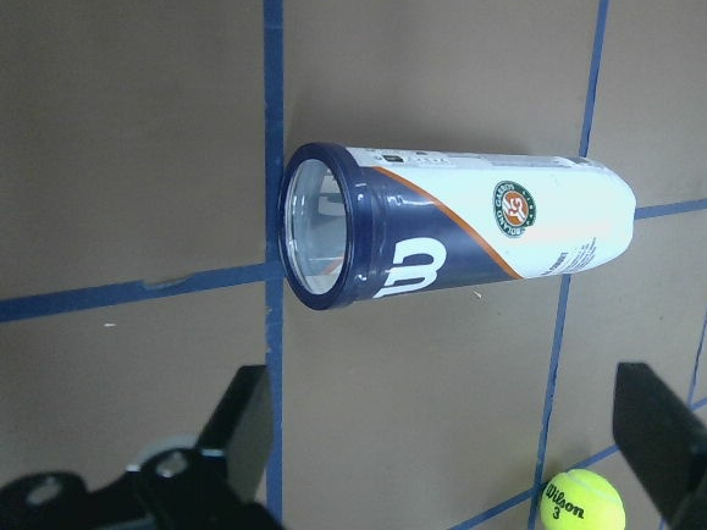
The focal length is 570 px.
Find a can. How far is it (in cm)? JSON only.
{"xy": [379, 224], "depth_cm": 24.1}
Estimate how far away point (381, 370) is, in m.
0.365
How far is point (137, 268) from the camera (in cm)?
26.5
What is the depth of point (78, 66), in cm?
23.3
